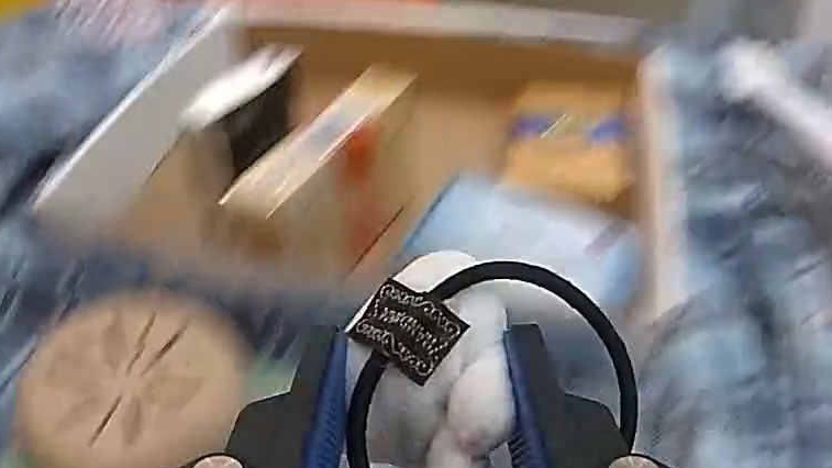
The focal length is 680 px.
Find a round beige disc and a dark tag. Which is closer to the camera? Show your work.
Round beige disc: at (128, 392), depth ~ 19.2 cm
Dark tag: at (409, 329), depth ~ 11.6 cm
Depths: 11.6 < 19.2
Answer: dark tag
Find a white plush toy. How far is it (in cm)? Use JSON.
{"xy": [439, 427], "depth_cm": 11.2}
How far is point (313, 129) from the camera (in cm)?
24.9
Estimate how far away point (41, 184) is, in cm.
30.3
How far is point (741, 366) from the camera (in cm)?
21.7
